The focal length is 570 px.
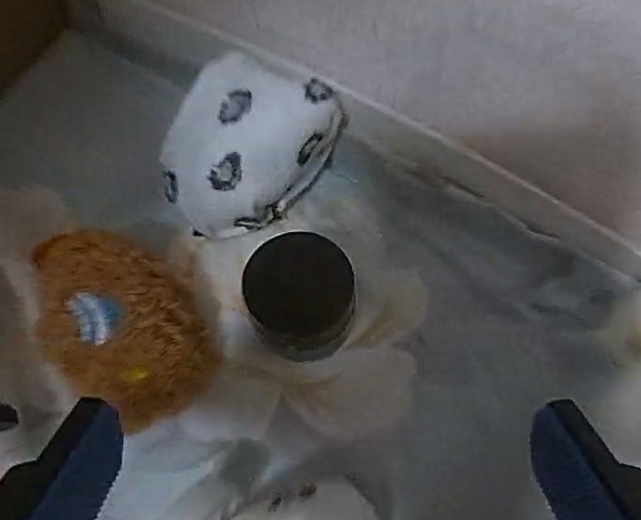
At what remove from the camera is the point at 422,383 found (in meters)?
0.203

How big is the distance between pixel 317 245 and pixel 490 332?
0.241 feet

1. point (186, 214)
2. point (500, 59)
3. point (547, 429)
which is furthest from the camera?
point (186, 214)

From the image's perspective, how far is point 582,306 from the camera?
0.641 feet

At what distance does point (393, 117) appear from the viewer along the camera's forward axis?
0.202 m

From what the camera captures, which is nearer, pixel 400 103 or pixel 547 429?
pixel 547 429

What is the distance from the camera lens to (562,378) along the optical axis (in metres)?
0.195

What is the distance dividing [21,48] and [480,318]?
0.269 m

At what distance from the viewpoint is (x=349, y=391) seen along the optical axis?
0.668ft

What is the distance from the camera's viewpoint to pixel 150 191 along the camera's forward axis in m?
0.241

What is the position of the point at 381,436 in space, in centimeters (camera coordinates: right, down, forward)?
(2.2, 6.3, 19.6)

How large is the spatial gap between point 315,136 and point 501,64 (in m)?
0.076

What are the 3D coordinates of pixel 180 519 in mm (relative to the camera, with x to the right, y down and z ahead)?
(-50, 94, 187)

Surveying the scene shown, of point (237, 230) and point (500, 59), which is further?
point (237, 230)

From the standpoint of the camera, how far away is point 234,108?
7.95 inches

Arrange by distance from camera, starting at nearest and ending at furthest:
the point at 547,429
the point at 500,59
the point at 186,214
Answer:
the point at 547,429 → the point at 500,59 → the point at 186,214

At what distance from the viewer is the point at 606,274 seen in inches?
7.50

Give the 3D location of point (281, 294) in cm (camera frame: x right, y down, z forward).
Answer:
(-1.3, 1.1, 18.8)

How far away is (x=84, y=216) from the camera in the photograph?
9.39 inches

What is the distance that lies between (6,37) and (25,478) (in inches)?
10.24

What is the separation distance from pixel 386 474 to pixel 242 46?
0.561ft

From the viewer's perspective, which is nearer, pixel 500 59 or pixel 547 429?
pixel 547 429

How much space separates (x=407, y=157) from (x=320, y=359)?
0.082 m
